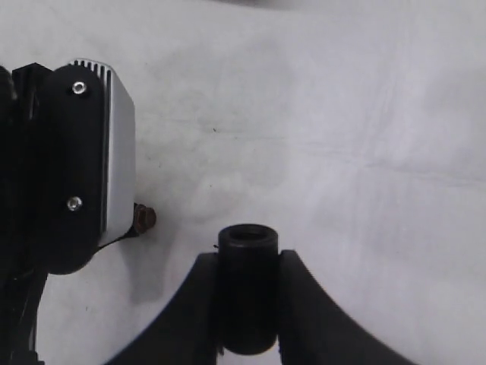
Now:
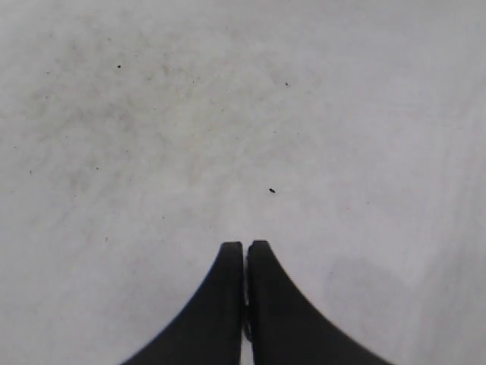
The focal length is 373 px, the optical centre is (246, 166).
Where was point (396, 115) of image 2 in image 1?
[312, 156]
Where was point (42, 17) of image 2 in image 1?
out of view
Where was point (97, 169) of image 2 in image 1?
hidden
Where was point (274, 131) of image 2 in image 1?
[209, 185]
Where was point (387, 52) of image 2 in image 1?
[302, 83]
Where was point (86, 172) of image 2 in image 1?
hidden
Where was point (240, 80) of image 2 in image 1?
[169, 130]
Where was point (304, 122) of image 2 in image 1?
[234, 172]
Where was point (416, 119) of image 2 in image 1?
[329, 159]
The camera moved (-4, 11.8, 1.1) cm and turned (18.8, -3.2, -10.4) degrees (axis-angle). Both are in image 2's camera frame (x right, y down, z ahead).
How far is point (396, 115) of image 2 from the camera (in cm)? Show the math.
Same point in image 1: (312, 156)
Lens distortion: small
With the camera's turn undone = (312, 156) rotated by (-18.8, 3.2, 10.4) degrees = (327, 297)
Disparity in y = 297 − 115 = 182 px
Pixels from centre = 297 − 166 = 131 px
Depth = (focal length × move down − pixels from centre × move ahead) / disparity = (373 × 11.8 − 131 × 1.1) / 182 = (4401.4 − 144.1) / 182 = 4257.3 / 182 = 23.4 cm
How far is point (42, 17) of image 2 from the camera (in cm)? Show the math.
Same point in image 1: out of view, so can't triangulate
Depth ≈ 34.3 cm
